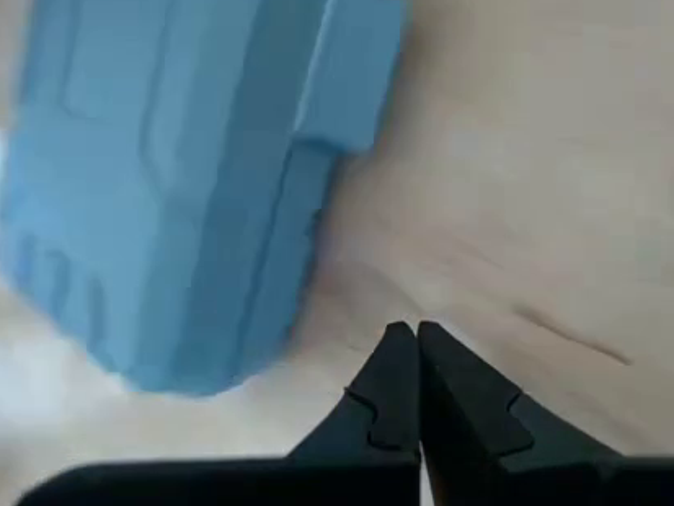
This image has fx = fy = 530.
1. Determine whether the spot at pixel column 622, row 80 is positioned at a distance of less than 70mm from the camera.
no
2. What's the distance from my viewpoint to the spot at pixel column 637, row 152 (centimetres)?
Estimated at 11.5cm.
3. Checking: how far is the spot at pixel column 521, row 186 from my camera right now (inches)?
I'd estimate 5.2in.
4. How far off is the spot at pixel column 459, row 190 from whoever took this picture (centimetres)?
It's roughly 14.2cm from the lens.
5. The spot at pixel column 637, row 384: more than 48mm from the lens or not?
yes
